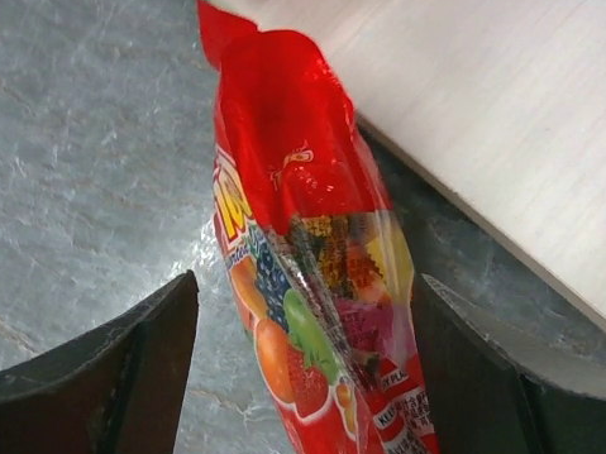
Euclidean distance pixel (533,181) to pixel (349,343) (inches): 4.1
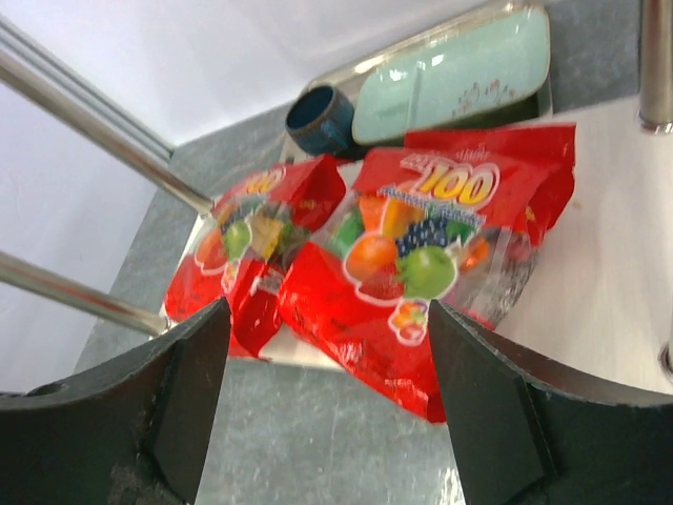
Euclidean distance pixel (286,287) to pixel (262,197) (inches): 3.7
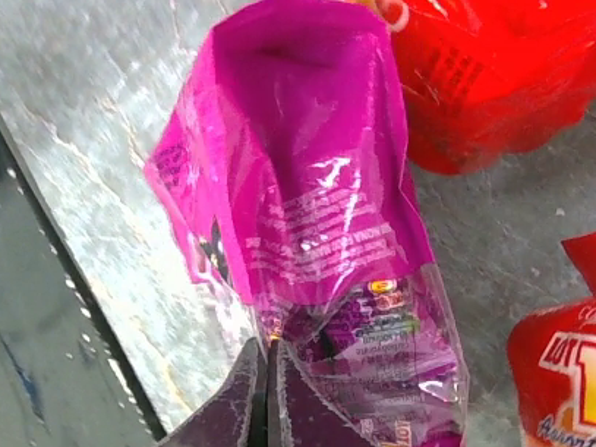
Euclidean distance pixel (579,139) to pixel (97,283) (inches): 9.6
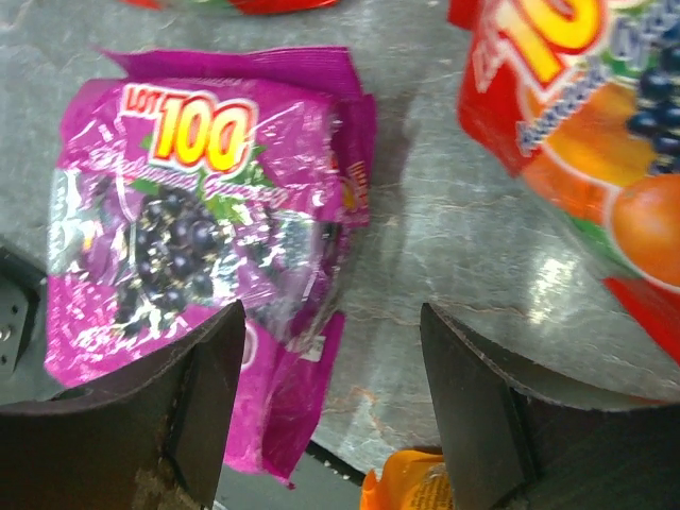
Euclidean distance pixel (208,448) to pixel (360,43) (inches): 6.9
